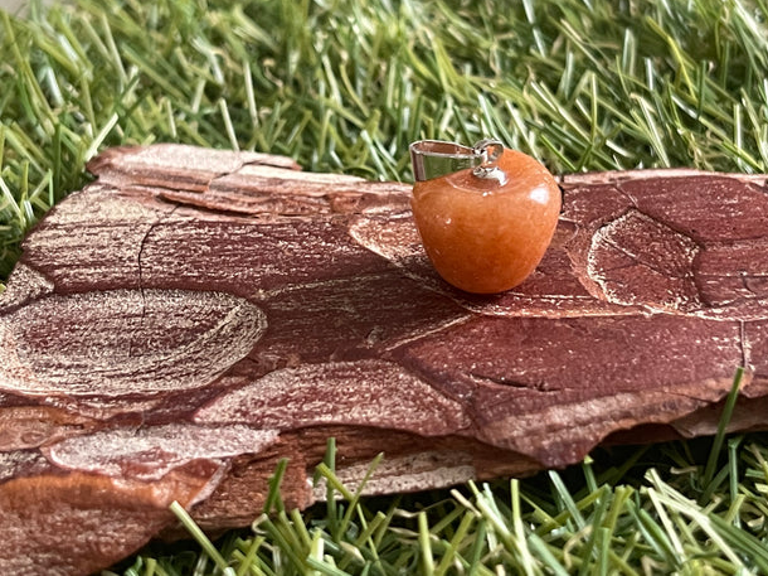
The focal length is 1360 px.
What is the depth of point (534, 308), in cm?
14.0
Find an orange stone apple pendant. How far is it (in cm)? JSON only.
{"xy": [482, 212], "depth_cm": 13.5}
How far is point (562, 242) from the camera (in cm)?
15.0
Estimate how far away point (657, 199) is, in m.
0.156
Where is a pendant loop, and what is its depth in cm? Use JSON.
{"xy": [455, 158], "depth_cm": 14.1}
